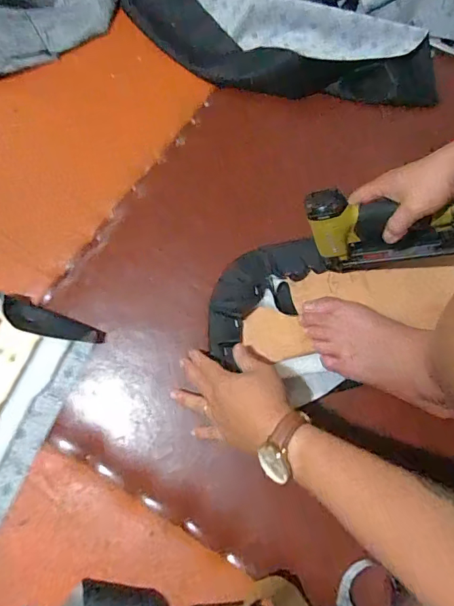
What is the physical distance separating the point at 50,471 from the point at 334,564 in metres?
0.360

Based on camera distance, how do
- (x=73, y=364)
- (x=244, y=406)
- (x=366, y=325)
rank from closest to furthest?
(x=244, y=406)
(x=366, y=325)
(x=73, y=364)

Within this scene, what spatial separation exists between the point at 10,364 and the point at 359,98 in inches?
27.54

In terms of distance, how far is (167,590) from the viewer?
0.560 metres

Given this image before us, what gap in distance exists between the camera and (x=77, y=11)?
738mm

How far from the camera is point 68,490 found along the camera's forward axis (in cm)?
59.5

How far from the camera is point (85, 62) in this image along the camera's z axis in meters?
0.748

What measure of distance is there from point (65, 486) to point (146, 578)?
0.467 ft

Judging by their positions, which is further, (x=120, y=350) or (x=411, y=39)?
(x=411, y=39)

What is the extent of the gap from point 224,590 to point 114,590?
12.7 cm

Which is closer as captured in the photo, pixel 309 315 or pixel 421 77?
pixel 309 315

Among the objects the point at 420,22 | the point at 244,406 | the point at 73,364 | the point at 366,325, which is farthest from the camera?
the point at 420,22

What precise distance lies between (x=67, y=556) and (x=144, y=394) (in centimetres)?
18.9

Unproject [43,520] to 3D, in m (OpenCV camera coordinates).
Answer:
(-0.218, 0.246, 0.585)

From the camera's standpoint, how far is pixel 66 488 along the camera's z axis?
596 mm

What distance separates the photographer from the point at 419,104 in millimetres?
703

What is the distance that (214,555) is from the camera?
57.3 cm

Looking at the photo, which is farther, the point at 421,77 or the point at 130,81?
the point at 130,81

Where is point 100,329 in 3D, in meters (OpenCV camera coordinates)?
(-0.177, 0.025, 0.629)

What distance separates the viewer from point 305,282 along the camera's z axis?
61.2 centimetres

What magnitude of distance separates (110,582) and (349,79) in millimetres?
803

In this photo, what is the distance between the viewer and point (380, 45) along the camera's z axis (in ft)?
2.289

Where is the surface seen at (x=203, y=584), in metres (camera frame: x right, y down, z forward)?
(-0.023, 0.305, 0.559)
